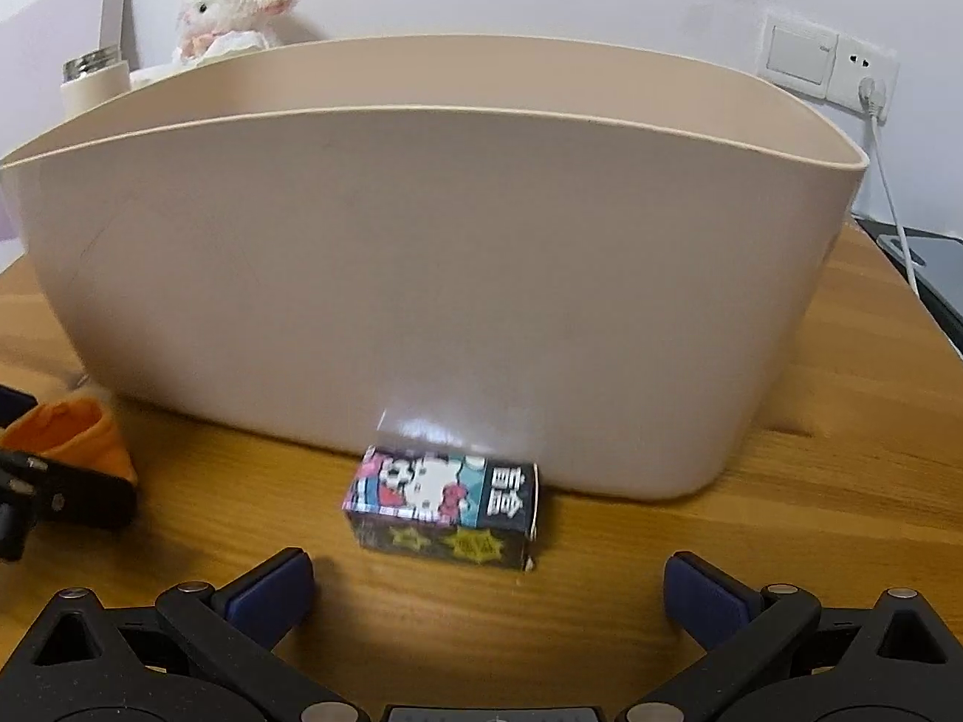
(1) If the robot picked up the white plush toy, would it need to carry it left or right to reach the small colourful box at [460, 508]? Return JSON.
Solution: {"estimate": "right"}
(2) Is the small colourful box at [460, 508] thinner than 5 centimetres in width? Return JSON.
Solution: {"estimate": true}
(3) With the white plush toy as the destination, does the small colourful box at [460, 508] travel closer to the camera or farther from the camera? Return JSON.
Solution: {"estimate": "farther"}
